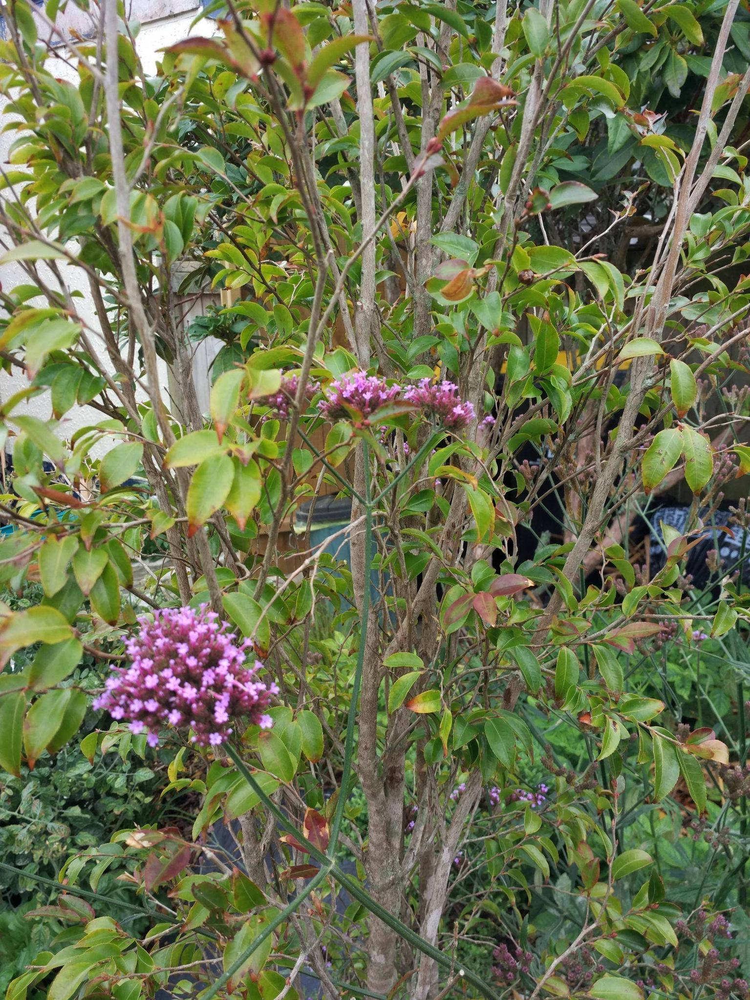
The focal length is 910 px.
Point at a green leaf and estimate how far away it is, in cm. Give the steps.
Position in the image: (208, 490)
Edges: (188, 536), (224, 455)
Size in pixels = sqrt((224 - 188)^2 + (536 - 455)^2) = 89 px
True size ≈ 3.2 cm
Depth = focal length * true size / size in pixels = 910 * 3.2 / 89 = 32.7 cm
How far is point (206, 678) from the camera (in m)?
0.325
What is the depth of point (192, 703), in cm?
32.4
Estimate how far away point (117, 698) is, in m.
0.328
